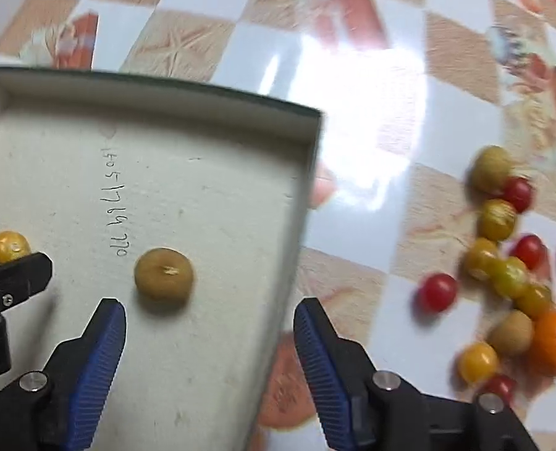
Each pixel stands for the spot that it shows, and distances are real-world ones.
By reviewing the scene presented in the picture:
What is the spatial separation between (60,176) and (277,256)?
5.24 inches

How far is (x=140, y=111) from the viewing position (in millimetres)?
205

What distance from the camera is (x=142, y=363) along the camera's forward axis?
0.176 meters

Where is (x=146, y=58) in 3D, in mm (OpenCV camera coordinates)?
(-83, -110, 222)

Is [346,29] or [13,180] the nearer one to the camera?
[13,180]

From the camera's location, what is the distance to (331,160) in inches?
8.34

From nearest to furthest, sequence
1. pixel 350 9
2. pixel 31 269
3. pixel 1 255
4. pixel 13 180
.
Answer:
pixel 31 269
pixel 1 255
pixel 13 180
pixel 350 9

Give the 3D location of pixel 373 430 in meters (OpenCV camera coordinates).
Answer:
(0.022, 0.043, 0.071)

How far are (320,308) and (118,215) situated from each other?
0.129 m

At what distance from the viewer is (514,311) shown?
0.183m

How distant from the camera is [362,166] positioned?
0.695 ft

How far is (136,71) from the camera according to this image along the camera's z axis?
21.9cm

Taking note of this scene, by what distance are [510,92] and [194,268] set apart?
0.830 ft

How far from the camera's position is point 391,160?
214mm

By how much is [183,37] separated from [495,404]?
0.256 meters

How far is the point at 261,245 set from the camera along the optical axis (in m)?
0.195

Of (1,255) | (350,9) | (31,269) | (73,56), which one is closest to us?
(31,269)

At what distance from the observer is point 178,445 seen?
0.168m

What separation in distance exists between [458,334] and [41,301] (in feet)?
0.768

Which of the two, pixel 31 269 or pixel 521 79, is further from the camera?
pixel 521 79

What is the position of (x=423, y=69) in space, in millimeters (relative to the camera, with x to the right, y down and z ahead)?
(103, -103, 231)

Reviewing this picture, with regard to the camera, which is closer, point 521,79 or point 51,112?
point 51,112

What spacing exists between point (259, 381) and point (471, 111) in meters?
0.212
